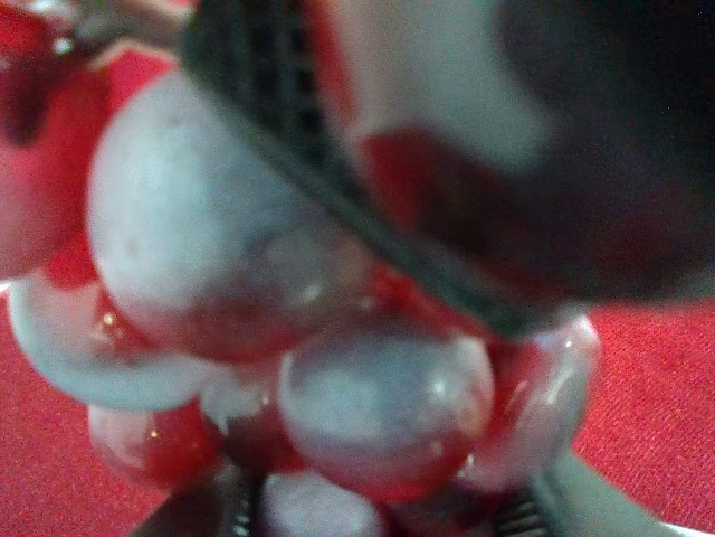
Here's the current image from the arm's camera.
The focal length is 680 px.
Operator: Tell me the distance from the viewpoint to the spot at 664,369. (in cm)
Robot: 40.4
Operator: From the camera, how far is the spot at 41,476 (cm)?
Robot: 33.9
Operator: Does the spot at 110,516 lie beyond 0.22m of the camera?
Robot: Yes
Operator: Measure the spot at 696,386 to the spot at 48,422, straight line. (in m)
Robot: 0.359
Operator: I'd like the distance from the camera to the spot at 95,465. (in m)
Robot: 0.344
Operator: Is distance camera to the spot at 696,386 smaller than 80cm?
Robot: Yes
